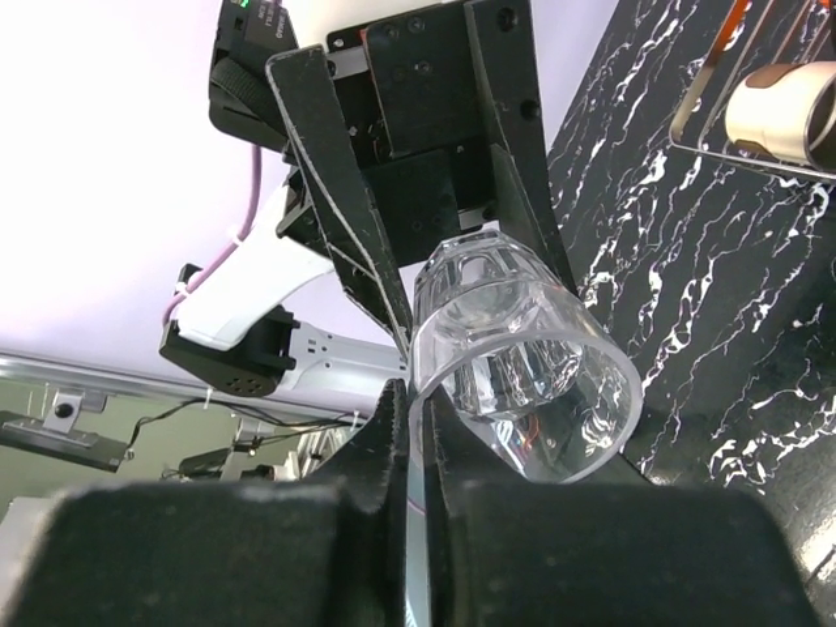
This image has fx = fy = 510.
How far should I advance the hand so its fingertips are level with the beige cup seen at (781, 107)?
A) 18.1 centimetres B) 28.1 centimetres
B
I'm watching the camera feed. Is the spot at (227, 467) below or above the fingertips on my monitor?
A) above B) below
B
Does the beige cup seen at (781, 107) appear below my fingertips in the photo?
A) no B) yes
A
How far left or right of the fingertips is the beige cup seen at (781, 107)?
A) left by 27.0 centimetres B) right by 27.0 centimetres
B
